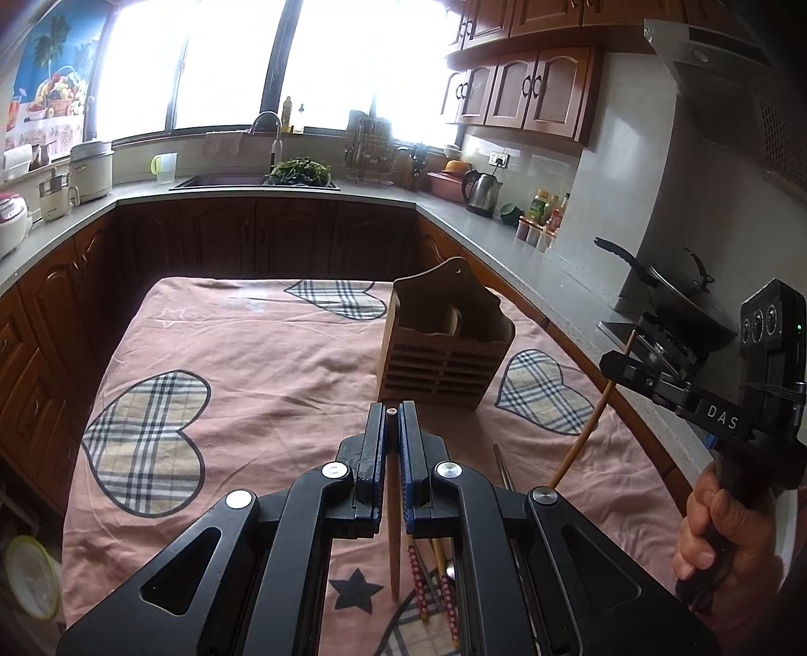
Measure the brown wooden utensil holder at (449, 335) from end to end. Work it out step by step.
Real span: about 19.0 cm
Edges: (437, 403), (462, 258)
Span in the image = sqrt((462 - 437)^2 + (403 - 258)^2) = 147 px
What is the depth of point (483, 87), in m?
1.185
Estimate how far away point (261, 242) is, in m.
1.277
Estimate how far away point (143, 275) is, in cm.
115.7
